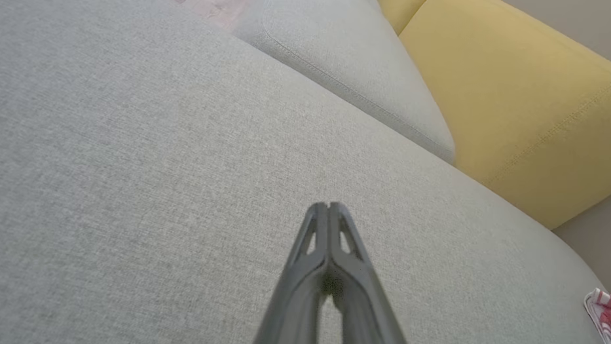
Query: Estimate depth: point (410, 133). [millimetres] No need to be exact. Number only.
Result: 692
Query: does point (580, 77) sit closer to the lens than point (435, 105) does
(Y/N)
Result: Y.
Query: How far is it from point (528, 325) over to point (580, 77) (millimetres)? No need to be exact. Number only.
Result: 585
Query: Estimate how far point (410, 133) lies from point (318, 44) in the physical scene. [millimetres] No need to be exact. Number only.
Result: 269
Query: Point (528, 325) is how far from the camera (millimetres)? No need to be exact. Number only.
Result: 294
Query: Let me know the depth of point (318, 44). [millimetres] No need to be exact. Number only.
Result: 641
Query: Give the depth of point (55, 116) relative to the camera. [millimetres] No need to be exact. Number only.
Result: 191
